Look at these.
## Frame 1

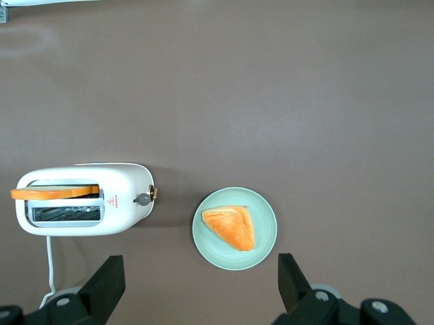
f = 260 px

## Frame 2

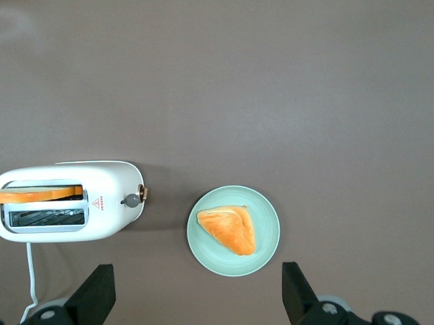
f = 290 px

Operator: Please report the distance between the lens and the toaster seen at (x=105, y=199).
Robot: around 47.1 centimeters
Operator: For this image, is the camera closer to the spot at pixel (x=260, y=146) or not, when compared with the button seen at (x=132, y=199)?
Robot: nope
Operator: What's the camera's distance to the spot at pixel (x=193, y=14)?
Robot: around 61.7 centimeters
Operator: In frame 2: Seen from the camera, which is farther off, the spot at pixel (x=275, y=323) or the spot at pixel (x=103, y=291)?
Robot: the spot at pixel (x=275, y=323)
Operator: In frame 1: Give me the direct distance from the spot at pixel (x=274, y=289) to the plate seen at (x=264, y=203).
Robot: around 21.7 centimeters
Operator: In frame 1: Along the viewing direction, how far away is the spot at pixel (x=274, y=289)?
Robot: around 64.3 centimeters
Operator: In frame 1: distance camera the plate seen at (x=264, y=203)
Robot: around 62.6 centimeters
